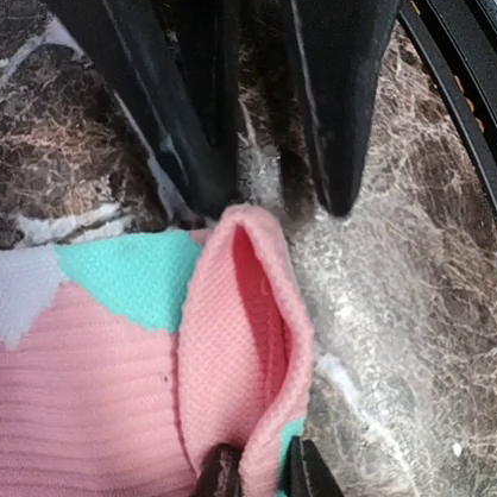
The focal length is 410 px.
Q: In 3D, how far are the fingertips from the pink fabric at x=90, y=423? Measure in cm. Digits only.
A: 4.4
